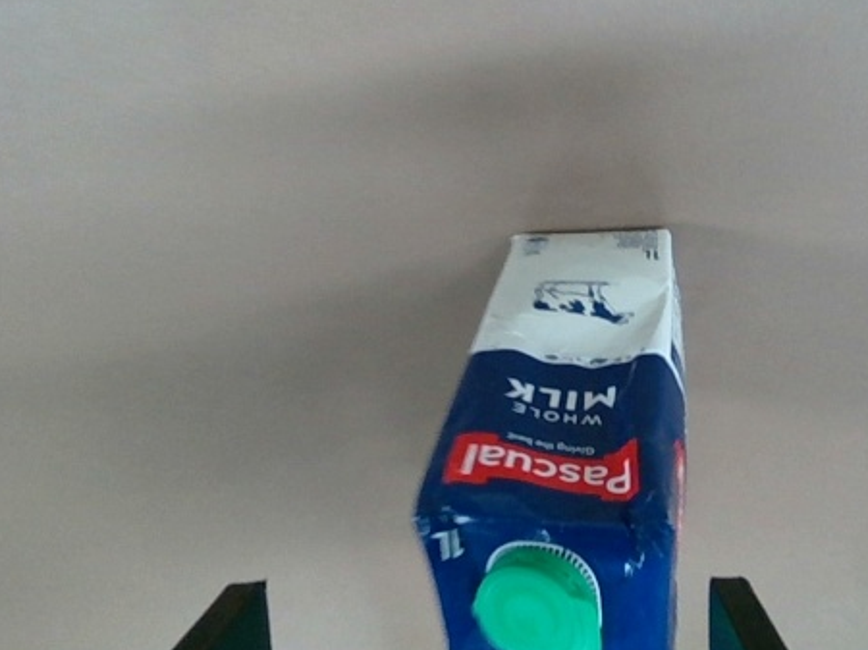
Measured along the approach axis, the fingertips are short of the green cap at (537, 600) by 1.9 centimeters.
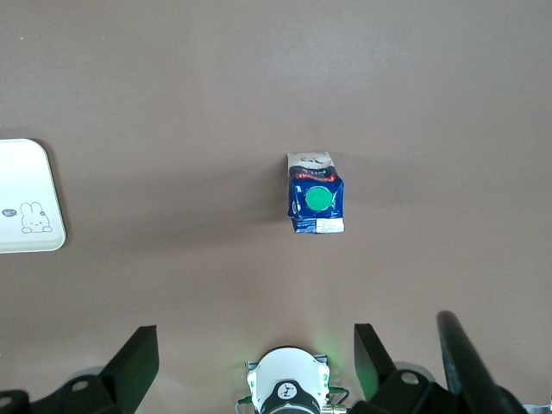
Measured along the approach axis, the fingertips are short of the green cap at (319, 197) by 27.9 centimeters.
